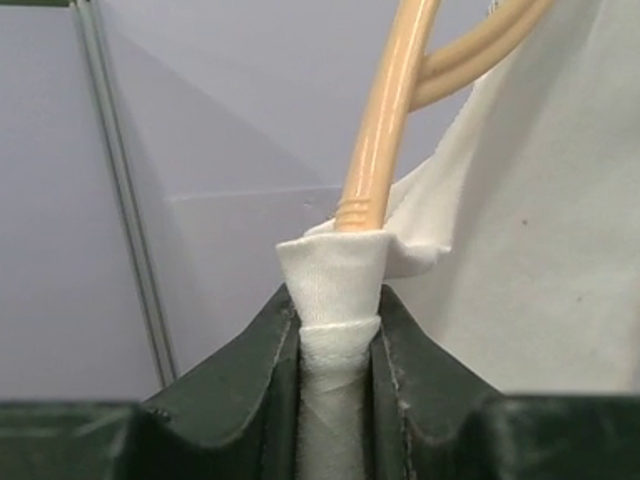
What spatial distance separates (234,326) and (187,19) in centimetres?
49.2

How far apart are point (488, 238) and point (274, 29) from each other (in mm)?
806

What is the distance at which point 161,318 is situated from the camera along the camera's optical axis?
117.8 centimetres

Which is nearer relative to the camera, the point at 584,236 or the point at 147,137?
the point at 584,236

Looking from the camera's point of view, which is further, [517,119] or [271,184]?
[271,184]

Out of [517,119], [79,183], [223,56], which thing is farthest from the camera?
[79,183]

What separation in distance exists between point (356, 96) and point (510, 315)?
2.401 feet

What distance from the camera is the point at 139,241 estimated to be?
44.96 inches

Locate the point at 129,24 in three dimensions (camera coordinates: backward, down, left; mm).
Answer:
(-1039, -342, 302)

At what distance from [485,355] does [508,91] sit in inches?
2.66

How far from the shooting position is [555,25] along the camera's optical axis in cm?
16.3

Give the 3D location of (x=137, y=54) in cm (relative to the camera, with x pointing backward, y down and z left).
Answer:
(-104.7, -29.6, 29.0)

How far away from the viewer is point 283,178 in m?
0.97

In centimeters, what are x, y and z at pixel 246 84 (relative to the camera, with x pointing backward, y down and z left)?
(-95.9, -22.8, 10.7)

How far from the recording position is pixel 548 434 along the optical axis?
3.2 centimetres

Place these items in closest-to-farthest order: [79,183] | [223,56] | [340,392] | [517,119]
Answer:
1. [340,392]
2. [517,119]
3. [223,56]
4. [79,183]

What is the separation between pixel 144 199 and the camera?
112.3cm

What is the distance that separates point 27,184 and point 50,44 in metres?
0.23

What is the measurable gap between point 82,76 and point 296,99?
1.288 feet

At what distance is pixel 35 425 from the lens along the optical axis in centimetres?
3.4

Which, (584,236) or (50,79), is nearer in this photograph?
(584,236)

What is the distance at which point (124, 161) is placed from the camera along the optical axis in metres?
1.12

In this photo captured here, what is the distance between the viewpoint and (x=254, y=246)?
1030 millimetres
